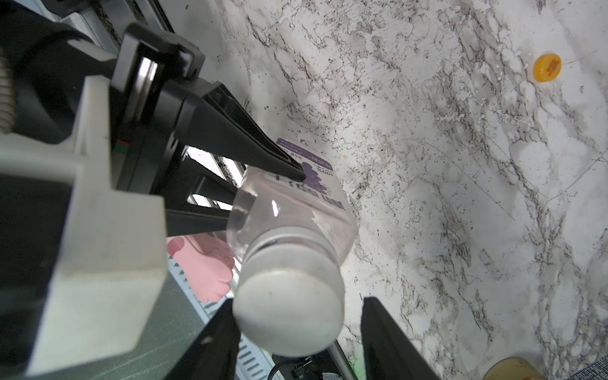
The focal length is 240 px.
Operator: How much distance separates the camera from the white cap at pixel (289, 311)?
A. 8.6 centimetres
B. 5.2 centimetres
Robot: A. 8.6 centimetres
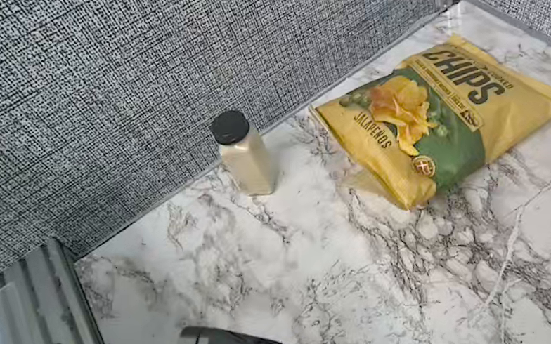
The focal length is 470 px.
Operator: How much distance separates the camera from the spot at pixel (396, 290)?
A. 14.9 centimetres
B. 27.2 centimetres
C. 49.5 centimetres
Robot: C. 49.5 centimetres
